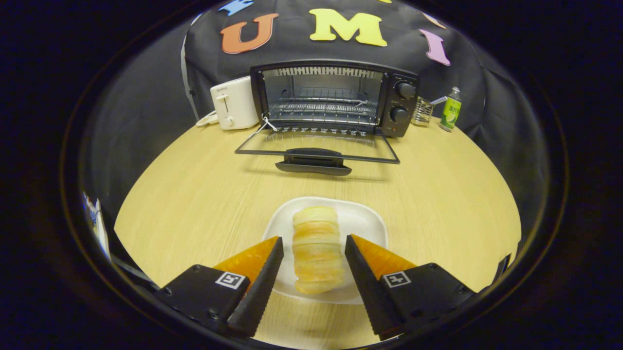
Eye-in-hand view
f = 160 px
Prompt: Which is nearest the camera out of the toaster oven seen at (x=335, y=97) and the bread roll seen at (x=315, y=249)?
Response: Going with the bread roll.

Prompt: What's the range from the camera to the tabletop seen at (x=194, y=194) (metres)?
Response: The tabletop seen at (x=194, y=194) sits about 0.211 metres away.

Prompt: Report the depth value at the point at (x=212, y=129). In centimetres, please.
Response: Approximately 39.8 centimetres.

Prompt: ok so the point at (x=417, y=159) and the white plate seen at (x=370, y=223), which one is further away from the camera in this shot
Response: Farther: the point at (x=417, y=159)

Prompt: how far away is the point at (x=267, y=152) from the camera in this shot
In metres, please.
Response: About 0.212 metres from the camera.

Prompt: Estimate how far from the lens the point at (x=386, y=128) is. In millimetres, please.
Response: About 292 millimetres.

